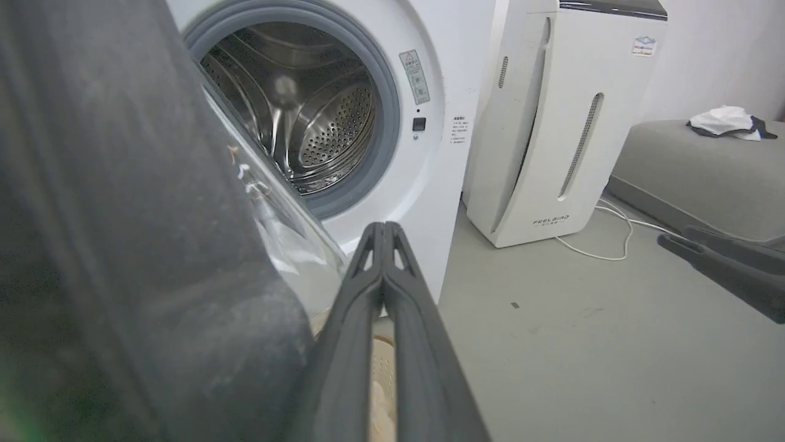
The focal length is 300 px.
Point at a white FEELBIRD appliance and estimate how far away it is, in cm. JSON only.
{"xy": [579, 53], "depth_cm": 67.4}
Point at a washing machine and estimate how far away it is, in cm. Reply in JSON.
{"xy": [347, 75], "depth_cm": 73.5}
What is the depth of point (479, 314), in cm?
77.7
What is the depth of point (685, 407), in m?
0.57
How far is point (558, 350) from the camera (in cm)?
68.9
